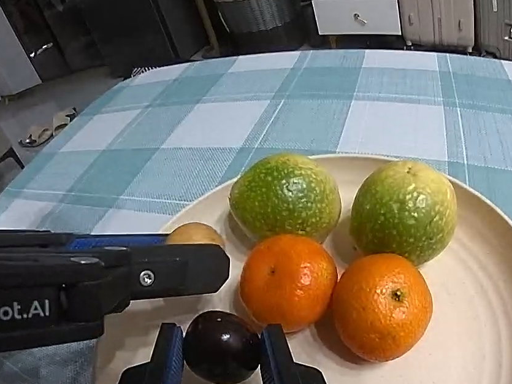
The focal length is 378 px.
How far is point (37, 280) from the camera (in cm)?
9.1
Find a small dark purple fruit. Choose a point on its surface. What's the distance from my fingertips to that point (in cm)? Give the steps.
Where the fingertips would meet: at (223, 349), depth ≈ 12.9 cm
Small dark purple fruit: at (222, 356), depth ≈ 11.0 cm
Ahead = object depth − fingertip depth = 11.0 − 12.9 = -1.9 cm
Right of the fingertips ≈ 0.0 cm
Down from the fingertips ≈ -0.3 cm
Total distance = √(ahead² + right² + down²) = √((-1.9)² + 0.0² + (-0.3)²) = 1.9 cm
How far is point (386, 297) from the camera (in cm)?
12.1
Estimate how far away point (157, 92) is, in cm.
40.8
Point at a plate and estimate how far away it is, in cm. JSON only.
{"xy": [509, 374], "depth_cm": 11.0}
